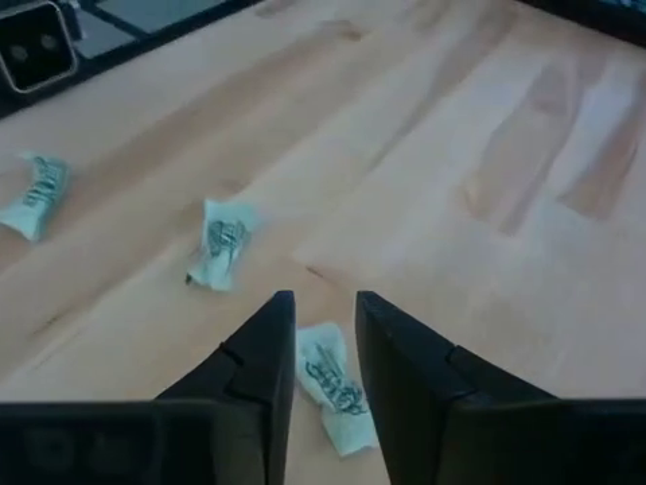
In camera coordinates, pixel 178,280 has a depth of 19.7 cm.
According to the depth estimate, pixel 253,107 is 28.7 cm from the camera.
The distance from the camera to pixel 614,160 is 31.3 cm.
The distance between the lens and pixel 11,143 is 23.2 cm.
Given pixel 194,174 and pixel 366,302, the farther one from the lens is pixel 194,174.
